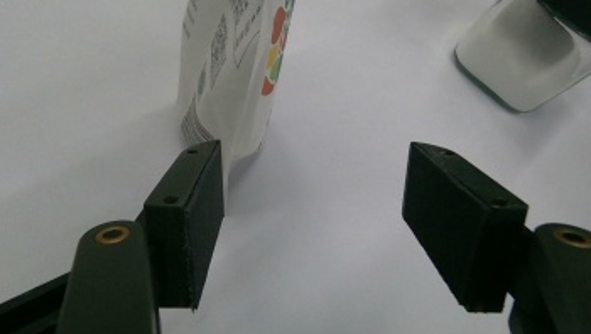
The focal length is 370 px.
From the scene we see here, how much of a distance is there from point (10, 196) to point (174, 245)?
11.7 centimetres

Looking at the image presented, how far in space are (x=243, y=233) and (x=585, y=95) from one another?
306 mm

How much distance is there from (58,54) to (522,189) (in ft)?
0.917

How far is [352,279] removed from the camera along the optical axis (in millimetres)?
175

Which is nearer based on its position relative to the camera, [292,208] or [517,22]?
[292,208]

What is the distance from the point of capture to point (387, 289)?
17.8 centimetres

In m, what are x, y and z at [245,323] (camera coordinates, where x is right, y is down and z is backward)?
(-0.021, 0.065, -0.152)

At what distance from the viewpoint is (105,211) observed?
6.06 inches

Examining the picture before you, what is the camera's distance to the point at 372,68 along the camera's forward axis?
24.5 centimetres

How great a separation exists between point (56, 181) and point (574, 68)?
28.8 centimetres

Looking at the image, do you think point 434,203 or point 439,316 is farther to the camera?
point 439,316

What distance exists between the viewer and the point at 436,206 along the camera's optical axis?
9.1 centimetres

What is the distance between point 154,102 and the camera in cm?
18.5

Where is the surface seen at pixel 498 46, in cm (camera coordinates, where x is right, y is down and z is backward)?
(13.3, -7.9, -24.4)

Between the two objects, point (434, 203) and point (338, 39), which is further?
point (338, 39)

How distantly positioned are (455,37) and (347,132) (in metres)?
0.144

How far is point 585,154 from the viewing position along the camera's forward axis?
0.891ft

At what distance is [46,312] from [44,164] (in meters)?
0.114

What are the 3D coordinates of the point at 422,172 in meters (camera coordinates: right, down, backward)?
(0.033, 0.002, -0.097)

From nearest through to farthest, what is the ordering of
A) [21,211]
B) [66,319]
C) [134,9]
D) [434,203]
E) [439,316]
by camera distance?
[66,319] → [434,203] → [21,211] → [439,316] → [134,9]

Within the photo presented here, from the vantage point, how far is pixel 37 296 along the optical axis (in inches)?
2.53

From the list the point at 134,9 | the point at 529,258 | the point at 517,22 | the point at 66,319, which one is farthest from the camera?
the point at 517,22

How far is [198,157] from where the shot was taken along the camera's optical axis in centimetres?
9.3
